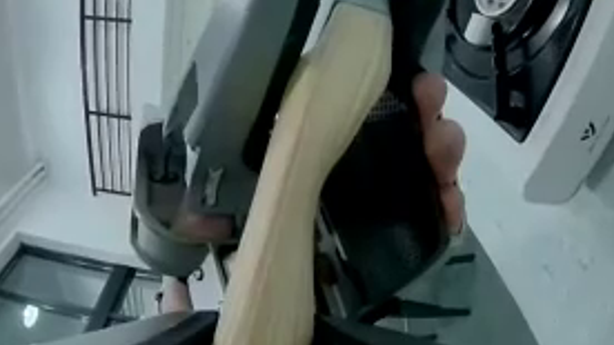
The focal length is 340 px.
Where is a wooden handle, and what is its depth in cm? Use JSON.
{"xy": [263, 326], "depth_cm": 7.6}
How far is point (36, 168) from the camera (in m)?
5.225
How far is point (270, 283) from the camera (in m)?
0.078
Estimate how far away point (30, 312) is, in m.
4.026
